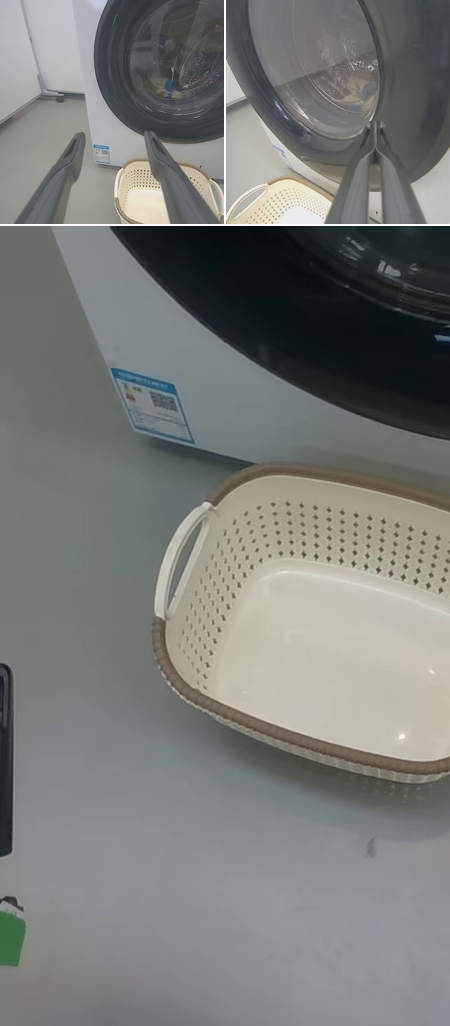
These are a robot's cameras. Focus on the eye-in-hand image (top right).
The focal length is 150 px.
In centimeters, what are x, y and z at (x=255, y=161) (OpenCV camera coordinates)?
(-34.4, 21.4, 70.1)

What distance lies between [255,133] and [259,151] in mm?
156

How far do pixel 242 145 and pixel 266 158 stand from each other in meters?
0.191

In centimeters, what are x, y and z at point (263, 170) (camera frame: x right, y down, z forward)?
(-29.4, 23.5, 65.3)

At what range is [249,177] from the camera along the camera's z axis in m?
0.630

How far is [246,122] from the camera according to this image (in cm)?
99.1

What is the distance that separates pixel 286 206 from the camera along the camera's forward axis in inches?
17.94

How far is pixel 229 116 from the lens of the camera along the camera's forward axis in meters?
1.079

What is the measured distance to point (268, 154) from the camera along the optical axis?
2.405 ft

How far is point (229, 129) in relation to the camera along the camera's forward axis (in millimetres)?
948

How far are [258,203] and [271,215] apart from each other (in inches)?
2.38

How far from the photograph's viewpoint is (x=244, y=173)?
65.5 centimetres

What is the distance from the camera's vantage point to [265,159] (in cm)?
70.1

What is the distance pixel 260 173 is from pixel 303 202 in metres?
0.272

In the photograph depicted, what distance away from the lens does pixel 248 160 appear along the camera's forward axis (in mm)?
715

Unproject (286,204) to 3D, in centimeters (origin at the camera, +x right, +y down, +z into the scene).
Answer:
(-15.1, 27.0, 45.5)
